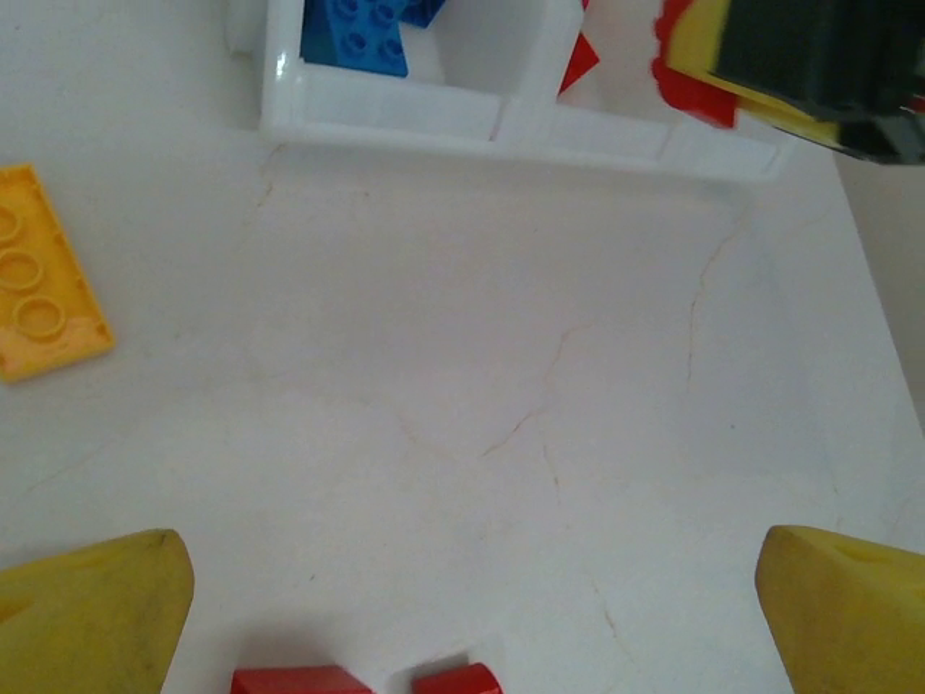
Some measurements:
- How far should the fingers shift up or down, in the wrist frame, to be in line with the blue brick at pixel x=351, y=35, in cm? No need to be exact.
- 9 cm up
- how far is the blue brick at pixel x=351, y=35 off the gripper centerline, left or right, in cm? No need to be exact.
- 5 cm to the left
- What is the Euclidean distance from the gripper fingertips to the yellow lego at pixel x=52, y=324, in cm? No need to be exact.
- About 16 cm
